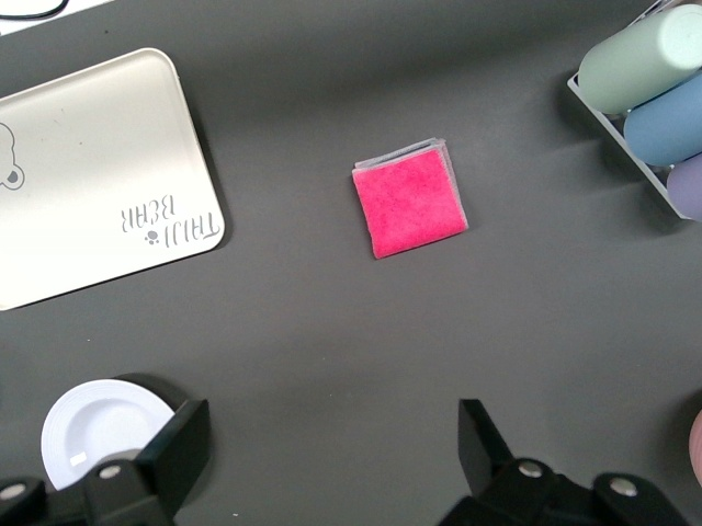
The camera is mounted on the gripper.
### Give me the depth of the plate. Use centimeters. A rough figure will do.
62 centimeters

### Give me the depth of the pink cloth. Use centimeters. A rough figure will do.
52 centimeters

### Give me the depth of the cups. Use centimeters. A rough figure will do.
38 centimeters

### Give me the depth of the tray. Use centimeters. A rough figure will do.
57 centimeters

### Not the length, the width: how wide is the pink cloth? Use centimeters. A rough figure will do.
12 centimeters

